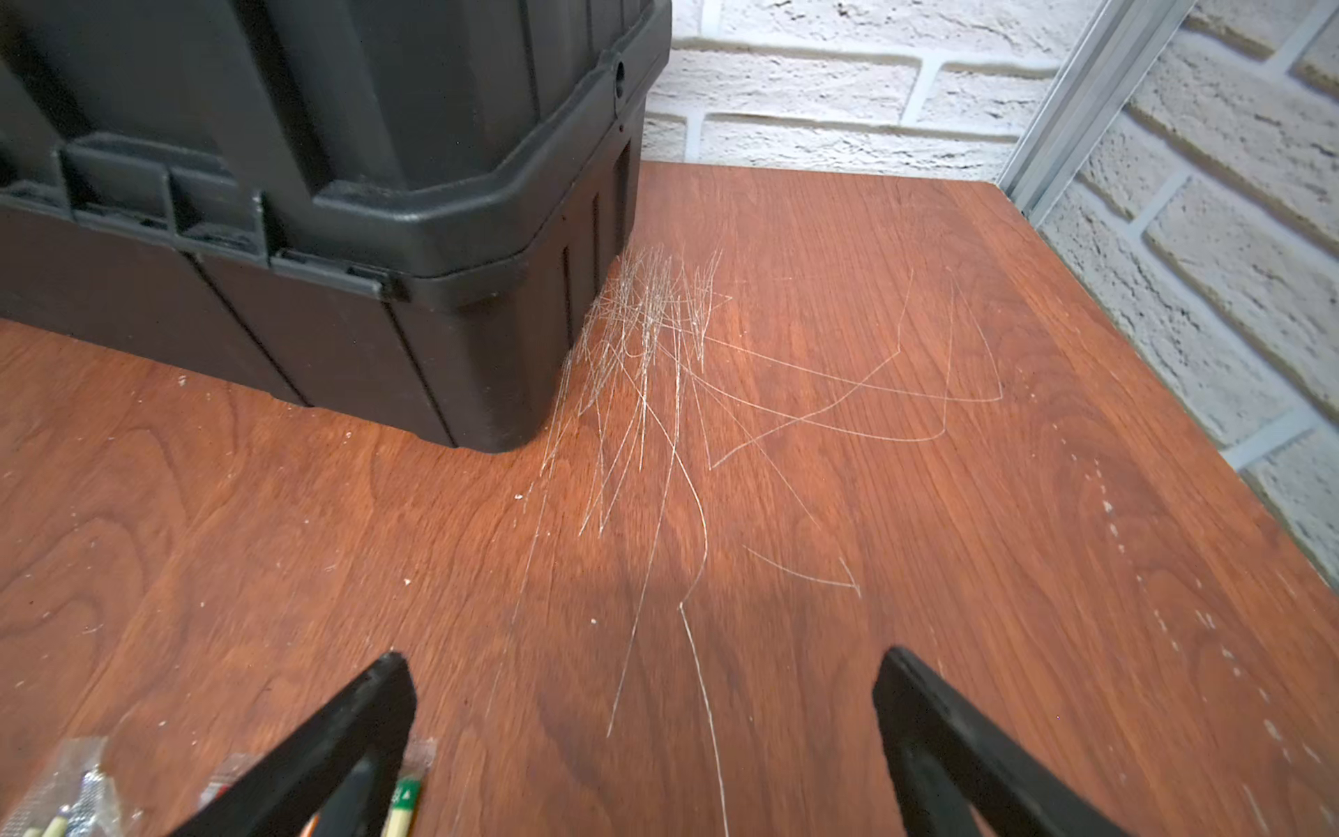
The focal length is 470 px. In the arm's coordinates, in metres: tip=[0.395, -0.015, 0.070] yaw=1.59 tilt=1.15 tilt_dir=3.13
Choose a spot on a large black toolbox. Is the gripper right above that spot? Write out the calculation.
Large black toolbox: pixel (318, 199)
Going straight down, the gripper lands at: (645, 730)
Offset right in the image ≈ -0.081 m
Offset up in the image ≈ 0.084 m
Image right, in the arm's axes = (cos(yaw), sin(yaw)) = (cos(1.59), sin(1.59)) = (-0.019, 1.000)
Image up, in the arm's axes = (-sin(yaw), cos(yaw)) = (-1.000, -0.019)
Move = offset right · image right + offset up · image up = -0.081 · (-0.019, 1.000) + 0.084 · (-1.000, -0.019) = (-0.082, -0.083) m
Goal = tip + move = (0.395, -0.015) + (-0.082, -0.083) = (0.313, -0.098) m
Length of the move = √((-0.082)² + (-0.083)²) = 0.117 m
Lined up (within 0.02 m)? 0.117 ≥ 0.02, so no
